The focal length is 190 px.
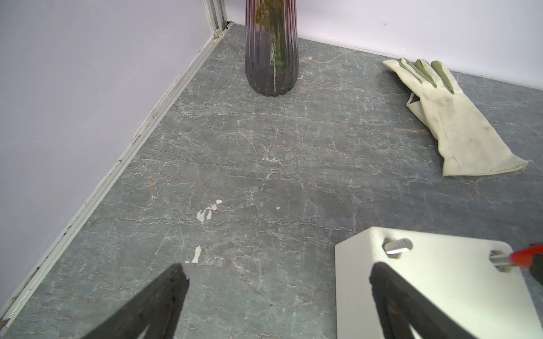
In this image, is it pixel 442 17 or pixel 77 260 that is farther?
pixel 442 17

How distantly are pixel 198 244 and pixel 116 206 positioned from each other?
135 millimetres

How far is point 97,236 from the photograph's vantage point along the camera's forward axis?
256mm

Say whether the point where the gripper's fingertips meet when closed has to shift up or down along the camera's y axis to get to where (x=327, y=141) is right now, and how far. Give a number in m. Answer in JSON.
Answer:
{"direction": "up", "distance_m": 0.091}

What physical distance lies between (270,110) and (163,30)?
0.257 metres

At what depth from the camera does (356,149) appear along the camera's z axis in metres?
0.316

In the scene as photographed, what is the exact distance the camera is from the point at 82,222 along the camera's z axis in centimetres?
26.4

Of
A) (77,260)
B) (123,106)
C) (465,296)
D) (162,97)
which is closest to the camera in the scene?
(465,296)

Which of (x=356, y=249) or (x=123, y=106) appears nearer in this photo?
(x=356, y=249)

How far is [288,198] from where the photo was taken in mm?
279

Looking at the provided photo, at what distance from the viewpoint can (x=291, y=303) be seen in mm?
224

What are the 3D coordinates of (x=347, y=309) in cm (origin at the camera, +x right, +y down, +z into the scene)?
(7.2, 13.1, 18.7)

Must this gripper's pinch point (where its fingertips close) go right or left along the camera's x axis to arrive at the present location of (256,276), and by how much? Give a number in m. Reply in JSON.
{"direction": "left", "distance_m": 0.021}

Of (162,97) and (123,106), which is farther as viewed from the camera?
(162,97)

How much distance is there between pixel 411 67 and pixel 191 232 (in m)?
0.491

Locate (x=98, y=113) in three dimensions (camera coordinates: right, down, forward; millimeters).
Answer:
(-268, -76, 291)

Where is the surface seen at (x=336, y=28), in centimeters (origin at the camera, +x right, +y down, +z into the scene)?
(14.5, -30.0, 44.1)

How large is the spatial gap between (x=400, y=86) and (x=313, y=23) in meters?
0.239

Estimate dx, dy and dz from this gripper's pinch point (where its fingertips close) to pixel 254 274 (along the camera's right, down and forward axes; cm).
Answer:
(-2.5, 7.5, 14.2)

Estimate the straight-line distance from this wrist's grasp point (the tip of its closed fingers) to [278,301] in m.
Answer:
0.162

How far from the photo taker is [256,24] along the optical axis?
0.287 m

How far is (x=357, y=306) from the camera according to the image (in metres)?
0.166

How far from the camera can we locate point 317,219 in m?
0.266

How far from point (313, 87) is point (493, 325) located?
0.361 metres

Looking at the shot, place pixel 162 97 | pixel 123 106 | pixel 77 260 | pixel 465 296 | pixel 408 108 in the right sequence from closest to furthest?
pixel 465 296
pixel 77 260
pixel 123 106
pixel 408 108
pixel 162 97

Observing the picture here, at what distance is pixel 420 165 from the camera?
0.997 ft

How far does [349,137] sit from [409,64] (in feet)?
0.716
